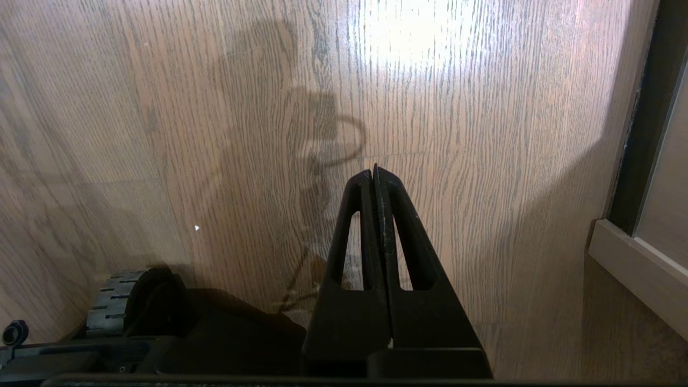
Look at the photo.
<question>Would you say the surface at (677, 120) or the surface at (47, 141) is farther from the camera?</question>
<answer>the surface at (47, 141)</answer>
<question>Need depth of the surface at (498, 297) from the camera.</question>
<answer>about 22.3 in</answer>
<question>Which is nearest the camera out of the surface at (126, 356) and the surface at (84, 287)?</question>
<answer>the surface at (126, 356)</answer>
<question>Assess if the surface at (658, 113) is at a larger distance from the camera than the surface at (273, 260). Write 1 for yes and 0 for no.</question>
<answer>0</answer>
